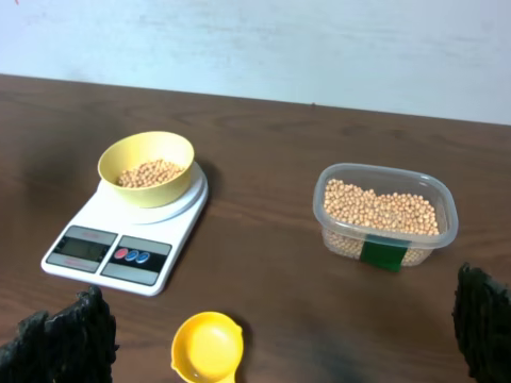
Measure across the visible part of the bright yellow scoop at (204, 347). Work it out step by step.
True span ≈ 6.4 cm
Edge pixels: (171, 347), (242, 347)
Span in the image = 242 - 171 = 71 px
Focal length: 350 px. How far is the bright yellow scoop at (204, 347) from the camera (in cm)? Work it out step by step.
Depth = focal length * true span / span in the image = 350 * 6.4 / 71 = 31.5 cm
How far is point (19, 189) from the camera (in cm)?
51.8
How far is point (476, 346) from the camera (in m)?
0.09
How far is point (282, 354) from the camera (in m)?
0.34
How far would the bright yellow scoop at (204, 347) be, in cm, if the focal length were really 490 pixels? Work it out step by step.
Depth = focal length * true span / span in the image = 490 * 6.4 / 71 = 44.2 cm
